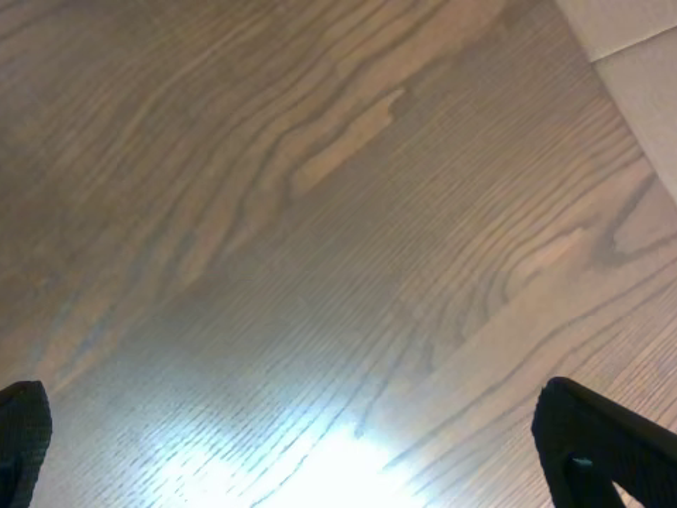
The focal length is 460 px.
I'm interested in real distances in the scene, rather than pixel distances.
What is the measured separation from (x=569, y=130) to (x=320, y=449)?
0.337 m

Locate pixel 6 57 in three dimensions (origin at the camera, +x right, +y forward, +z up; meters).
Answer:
(-0.221, 0.281, 0.131)

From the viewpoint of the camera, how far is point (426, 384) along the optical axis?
0.384 m

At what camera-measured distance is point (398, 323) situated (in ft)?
1.227

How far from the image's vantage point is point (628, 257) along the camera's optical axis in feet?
1.425

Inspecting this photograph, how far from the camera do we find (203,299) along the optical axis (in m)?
0.328

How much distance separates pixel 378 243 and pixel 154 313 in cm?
17.7

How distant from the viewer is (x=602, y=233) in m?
0.425

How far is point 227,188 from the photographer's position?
0.328m

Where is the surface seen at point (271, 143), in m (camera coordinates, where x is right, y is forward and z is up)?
(-0.050, 0.336, 0.082)

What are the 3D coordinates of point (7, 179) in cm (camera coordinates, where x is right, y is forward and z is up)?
(-22.3, 28.5, 5.0)

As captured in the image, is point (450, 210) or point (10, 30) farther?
point (450, 210)

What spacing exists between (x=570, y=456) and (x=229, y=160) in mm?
288

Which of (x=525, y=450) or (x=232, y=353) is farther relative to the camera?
(x=525, y=450)

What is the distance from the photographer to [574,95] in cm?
40.8

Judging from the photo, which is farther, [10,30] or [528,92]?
[528,92]

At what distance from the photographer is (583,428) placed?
0.084m

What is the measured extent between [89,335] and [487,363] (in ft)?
1.036

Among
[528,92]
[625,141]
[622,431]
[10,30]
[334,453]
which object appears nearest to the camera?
[622,431]

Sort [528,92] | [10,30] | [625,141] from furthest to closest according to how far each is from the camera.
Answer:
[625,141], [528,92], [10,30]

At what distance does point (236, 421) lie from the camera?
0.340 metres

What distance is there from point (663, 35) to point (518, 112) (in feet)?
0.341

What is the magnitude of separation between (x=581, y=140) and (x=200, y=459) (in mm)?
408
